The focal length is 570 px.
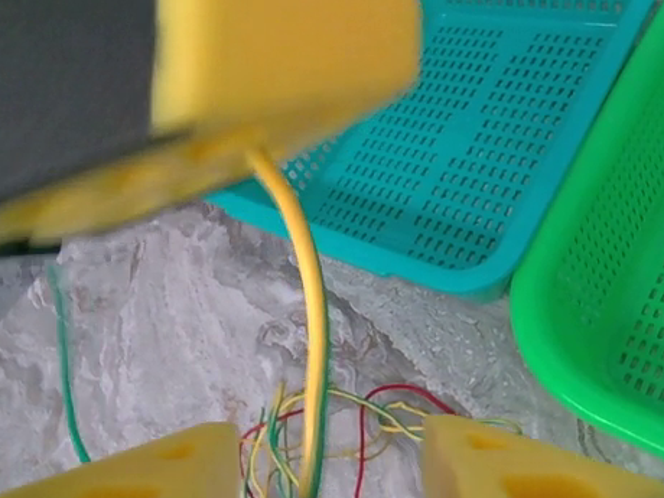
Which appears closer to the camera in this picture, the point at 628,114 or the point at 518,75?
the point at 628,114

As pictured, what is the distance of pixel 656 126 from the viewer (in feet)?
1.129

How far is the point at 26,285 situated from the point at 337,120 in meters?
0.715

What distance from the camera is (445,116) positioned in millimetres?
497

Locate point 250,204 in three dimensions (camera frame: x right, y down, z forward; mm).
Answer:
(-56, -31, 385)

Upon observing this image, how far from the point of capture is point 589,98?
0.322 metres

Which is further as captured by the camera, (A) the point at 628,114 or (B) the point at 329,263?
(B) the point at 329,263

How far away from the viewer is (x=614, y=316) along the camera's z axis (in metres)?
0.349

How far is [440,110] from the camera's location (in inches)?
19.76

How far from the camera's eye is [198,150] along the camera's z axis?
0.065m

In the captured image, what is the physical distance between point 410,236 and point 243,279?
0.504 ft

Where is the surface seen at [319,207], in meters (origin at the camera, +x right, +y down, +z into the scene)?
(-0.011, -0.037, 0.499)

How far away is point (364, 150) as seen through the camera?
0.514m

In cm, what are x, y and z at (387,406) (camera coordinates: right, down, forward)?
(3.7, 10.6, 38.4)

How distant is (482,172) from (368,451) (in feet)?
0.750

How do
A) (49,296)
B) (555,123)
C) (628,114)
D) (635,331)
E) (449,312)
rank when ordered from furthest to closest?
(49,296), (555,123), (449,312), (635,331), (628,114)

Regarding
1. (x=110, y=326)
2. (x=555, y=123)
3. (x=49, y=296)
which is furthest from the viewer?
(x=49, y=296)

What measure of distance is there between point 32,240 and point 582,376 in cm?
24.8

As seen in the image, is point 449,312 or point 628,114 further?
point 449,312

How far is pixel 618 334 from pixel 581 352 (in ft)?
0.160

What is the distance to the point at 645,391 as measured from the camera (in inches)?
12.85

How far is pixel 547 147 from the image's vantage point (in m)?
0.437

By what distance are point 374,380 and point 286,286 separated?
0.118m
